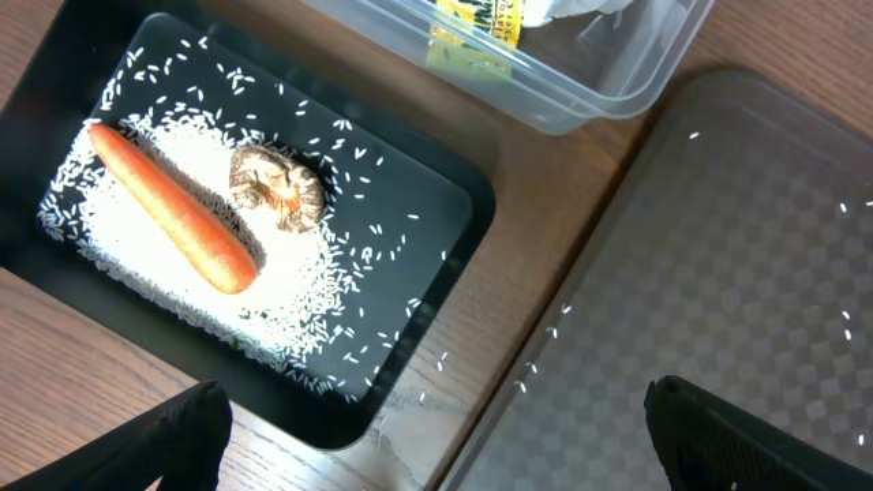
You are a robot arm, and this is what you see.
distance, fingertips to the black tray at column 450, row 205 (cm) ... 20.3
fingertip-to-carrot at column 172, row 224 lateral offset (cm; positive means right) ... -15.8
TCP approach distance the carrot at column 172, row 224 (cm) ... 16.9
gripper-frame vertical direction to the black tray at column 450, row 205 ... down
